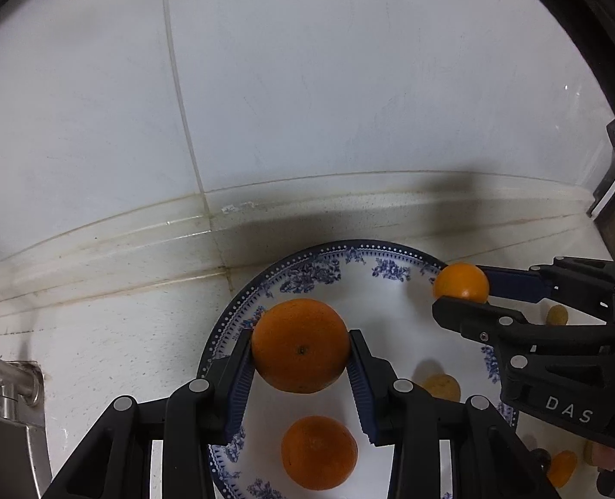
### Check whether the distance from the camera to the plate at column 304, row 273 exceeds 8 cm.
yes

### From where the camera sits, does the loose mandarin at column 319, row 452 lie nearer than the small yellowish oval kumquat at column 441, row 385?
yes

### What's the distance from my viewpoint to the surface at column 485, row 188?
20.3 cm

### Depth to the surface at column 506, row 124, please.
15.0 cm

### Say the depth of the surface at column 386, row 154.
15.9 cm

### Work out how far the surface at column 390, row 55 is from the camera's viewpoint.
10.3 cm

### Which one is less deep in the scene, the surface at column 93, row 300 or the surface at column 344, row 106?
the surface at column 344, row 106

### Please verify whether the lens is less than 4 cm from the surface at column 371, row 365.
no

